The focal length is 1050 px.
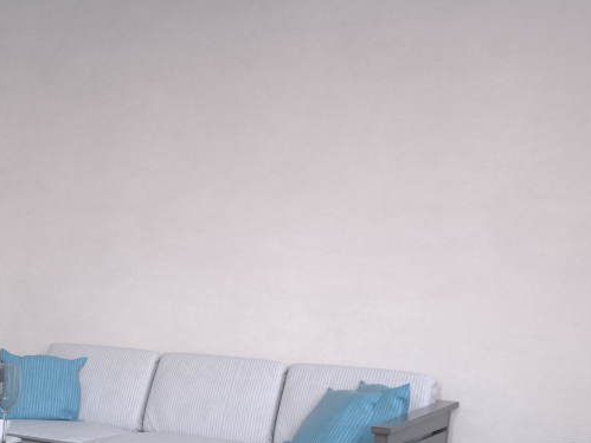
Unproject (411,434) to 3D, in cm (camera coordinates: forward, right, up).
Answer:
(398, 43, -80)

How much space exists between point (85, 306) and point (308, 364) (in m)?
1.38

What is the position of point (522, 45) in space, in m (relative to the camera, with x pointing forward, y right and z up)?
(4.53, 0.95, 0.74)

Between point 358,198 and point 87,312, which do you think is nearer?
point 358,198

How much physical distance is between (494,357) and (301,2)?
1.87m

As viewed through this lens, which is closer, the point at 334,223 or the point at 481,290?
the point at 481,290

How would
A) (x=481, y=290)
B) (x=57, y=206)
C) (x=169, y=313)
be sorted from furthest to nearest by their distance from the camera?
(x=57, y=206) → (x=169, y=313) → (x=481, y=290)

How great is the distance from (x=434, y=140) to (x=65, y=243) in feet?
6.69

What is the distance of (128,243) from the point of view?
5290 millimetres

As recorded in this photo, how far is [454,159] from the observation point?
4.61 metres

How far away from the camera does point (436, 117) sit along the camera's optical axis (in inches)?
183

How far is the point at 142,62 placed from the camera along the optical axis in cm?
537

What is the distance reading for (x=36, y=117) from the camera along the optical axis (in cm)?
564

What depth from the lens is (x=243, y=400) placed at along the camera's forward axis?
4.61 meters

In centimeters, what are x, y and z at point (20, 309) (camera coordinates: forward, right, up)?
(555, -148, -48)

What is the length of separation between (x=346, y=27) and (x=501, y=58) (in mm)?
742

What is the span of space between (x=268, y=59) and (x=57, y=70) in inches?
50.5

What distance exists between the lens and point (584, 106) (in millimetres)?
4394

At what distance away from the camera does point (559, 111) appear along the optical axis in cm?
444

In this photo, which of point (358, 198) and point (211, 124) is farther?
point (211, 124)

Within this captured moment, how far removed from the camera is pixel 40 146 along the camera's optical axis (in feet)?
18.4

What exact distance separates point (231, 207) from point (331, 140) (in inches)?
23.3

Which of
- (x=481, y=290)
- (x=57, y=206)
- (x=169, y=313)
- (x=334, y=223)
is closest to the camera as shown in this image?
(x=481, y=290)
